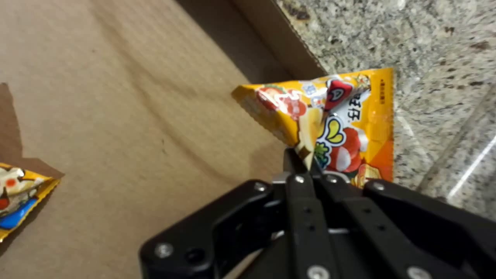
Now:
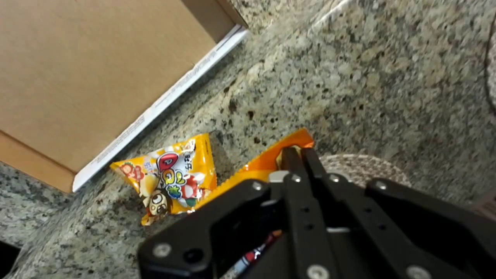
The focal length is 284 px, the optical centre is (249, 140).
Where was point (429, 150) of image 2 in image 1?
out of view
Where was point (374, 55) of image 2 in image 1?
out of view
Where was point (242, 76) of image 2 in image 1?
hidden
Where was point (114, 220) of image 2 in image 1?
out of view
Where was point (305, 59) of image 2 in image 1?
[493, 189]
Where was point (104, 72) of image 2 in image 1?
hidden
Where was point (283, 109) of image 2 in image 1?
hidden
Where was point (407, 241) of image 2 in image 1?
on the gripper
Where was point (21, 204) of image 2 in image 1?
out of view
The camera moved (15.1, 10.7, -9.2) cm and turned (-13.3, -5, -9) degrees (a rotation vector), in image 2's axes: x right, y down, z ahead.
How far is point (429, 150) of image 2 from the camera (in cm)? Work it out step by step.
Same point in image 1: out of view, so can't triangulate
Estimated depth ≈ 43.9 cm
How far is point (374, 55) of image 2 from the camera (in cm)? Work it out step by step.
Same point in image 1: out of view, so can't triangulate
Estimated depth ≈ 33.3 cm
